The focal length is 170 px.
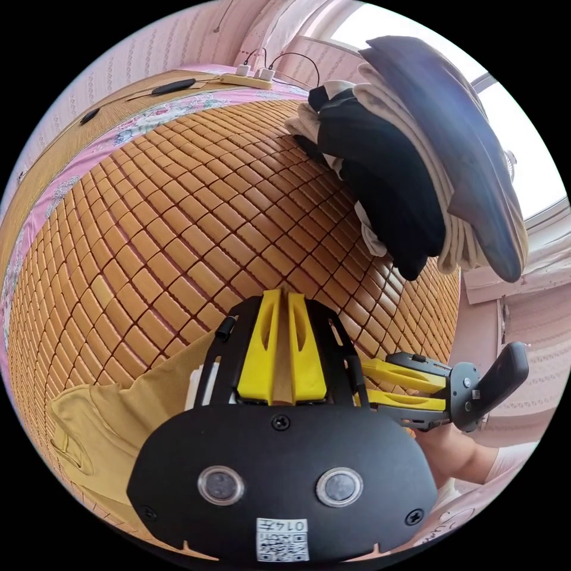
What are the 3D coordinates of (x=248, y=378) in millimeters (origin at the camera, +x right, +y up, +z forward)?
(-16, -37, 65)

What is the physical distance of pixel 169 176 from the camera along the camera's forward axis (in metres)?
0.16

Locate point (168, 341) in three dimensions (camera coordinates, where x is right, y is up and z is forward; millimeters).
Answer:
(-115, -48, 134)

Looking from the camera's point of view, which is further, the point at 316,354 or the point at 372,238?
the point at 372,238

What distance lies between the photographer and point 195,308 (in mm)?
150

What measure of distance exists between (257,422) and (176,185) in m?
0.26

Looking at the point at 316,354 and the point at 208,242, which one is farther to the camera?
the point at 208,242

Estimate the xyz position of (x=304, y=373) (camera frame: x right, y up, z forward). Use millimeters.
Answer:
(7, -36, 67)

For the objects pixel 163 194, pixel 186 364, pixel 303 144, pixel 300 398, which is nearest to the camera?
pixel 300 398

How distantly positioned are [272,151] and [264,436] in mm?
354

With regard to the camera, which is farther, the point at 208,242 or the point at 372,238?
the point at 372,238

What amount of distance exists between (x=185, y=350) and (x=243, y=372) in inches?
4.11

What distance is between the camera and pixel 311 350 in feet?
0.26

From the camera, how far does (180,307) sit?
0.14m

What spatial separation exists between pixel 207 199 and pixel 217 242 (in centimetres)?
6.4

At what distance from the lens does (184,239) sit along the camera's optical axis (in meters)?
0.16

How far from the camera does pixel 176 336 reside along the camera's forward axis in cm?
13.7

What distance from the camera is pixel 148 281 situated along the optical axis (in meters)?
0.14

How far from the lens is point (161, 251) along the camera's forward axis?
0.481 ft

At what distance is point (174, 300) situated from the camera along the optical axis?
14.4 centimetres

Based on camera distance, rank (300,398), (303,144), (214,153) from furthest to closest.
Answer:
(303,144) > (214,153) > (300,398)

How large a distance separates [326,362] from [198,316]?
0.428ft

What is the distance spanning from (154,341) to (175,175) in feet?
0.70
